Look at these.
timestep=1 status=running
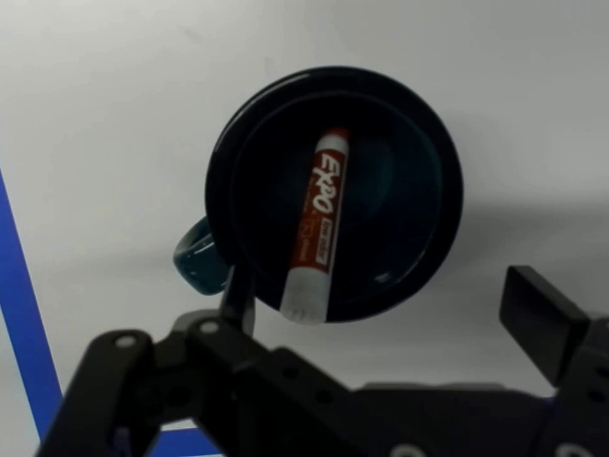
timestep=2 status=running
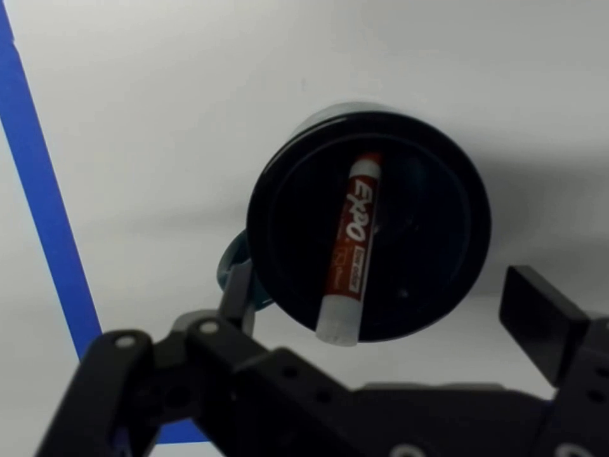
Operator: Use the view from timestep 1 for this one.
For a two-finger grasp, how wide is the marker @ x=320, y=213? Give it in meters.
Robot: The real width of the marker @ x=320, y=213 is roughly 0.016 m.
